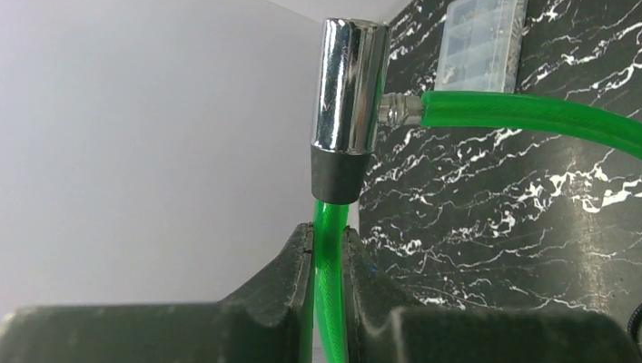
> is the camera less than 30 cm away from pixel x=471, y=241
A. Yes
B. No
B
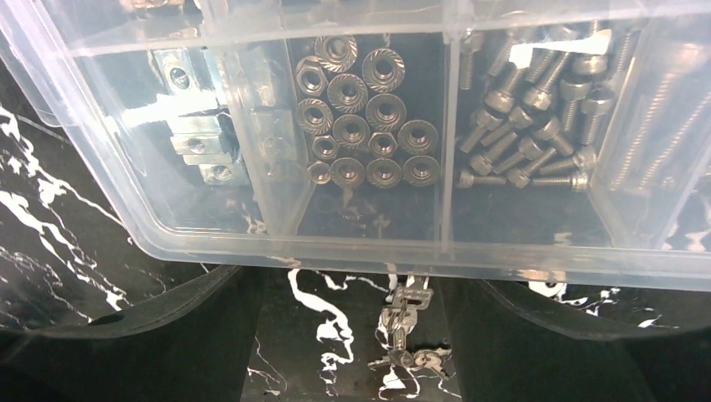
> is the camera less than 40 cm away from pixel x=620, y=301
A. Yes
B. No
A
